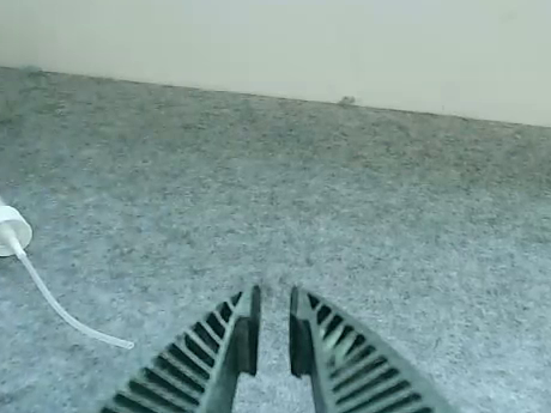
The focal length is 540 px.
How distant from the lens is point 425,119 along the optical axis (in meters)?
0.43

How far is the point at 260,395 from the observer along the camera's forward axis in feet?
0.76

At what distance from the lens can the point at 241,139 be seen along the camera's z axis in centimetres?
39.5

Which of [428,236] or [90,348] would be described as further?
[428,236]

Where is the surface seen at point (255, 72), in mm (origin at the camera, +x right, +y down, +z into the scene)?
(-16, -111, 447)

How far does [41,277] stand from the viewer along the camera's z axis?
11.05 inches

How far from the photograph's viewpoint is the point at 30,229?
30.9 cm

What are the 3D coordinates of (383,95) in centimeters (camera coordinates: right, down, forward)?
(9.0, -9.3, 44.4)

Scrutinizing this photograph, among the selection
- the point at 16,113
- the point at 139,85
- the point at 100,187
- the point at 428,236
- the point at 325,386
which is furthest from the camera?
the point at 139,85

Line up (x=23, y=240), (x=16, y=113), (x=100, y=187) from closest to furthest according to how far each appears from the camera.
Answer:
(x=23, y=240) < (x=100, y=187) < (x=16, y=113)

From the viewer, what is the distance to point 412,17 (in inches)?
15.86

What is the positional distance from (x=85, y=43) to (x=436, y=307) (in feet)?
1.15

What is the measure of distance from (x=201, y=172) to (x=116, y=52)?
16.4 cm

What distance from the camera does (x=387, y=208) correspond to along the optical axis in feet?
1.11

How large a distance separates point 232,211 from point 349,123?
142 mm

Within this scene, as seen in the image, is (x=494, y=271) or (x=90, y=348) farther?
(x=494, y=271)

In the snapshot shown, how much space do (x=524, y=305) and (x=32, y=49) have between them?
1.386ft

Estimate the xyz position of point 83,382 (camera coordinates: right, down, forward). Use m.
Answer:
(-0.081, 0.074, 0.233)

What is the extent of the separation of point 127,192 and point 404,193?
0.580ft

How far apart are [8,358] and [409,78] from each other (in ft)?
1.11

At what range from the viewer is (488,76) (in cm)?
42.2

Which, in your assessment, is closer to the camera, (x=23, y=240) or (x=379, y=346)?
(x=379, y=346)

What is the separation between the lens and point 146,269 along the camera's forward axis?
0.942 ft
